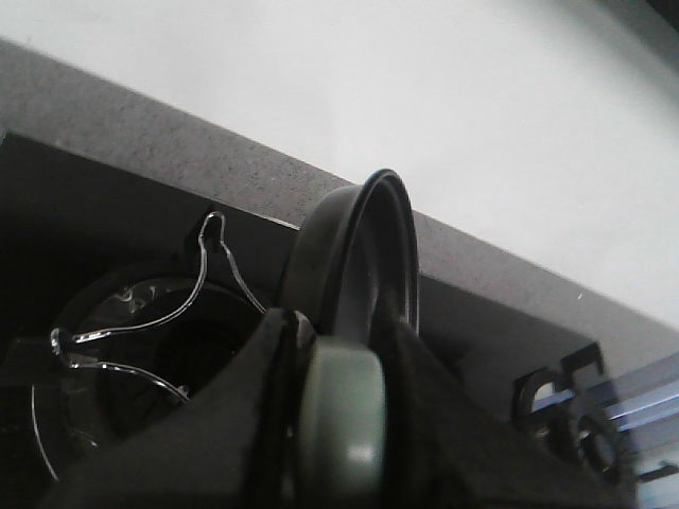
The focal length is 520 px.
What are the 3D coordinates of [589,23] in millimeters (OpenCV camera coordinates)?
(215, -178, 452)

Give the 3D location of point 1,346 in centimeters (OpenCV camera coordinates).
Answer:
(-18.3, 6.2, 28.4)

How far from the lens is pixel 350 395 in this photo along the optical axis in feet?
0.297

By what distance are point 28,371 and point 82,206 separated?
0.141 m

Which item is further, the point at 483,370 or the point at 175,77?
the point at 483,370

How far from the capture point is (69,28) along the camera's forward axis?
423mm

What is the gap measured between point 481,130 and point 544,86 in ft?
0.239

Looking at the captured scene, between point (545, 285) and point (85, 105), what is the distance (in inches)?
24.81

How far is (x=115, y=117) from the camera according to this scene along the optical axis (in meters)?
0.437

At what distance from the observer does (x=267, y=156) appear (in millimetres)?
529

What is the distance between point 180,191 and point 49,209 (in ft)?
0.334

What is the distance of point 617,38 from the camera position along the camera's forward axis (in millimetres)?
465

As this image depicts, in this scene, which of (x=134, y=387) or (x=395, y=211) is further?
(x=134, y=387)

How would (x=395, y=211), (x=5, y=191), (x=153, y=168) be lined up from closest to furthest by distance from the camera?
(x=395, y=211) < (x=5, y=191) < (x=153, y=168)

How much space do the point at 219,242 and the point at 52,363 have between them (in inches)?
4.70

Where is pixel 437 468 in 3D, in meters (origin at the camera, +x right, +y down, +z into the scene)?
(0.012, 0.030, 0.065)

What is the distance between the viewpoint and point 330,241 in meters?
0.163

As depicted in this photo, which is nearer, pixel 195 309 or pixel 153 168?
pixel 195 309

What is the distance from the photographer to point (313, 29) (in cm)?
44.0

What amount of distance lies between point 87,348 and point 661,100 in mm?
549

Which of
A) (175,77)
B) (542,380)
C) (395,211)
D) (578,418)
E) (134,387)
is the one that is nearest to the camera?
(395,211)

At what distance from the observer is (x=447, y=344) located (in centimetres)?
53.8

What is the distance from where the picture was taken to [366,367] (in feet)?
0.316
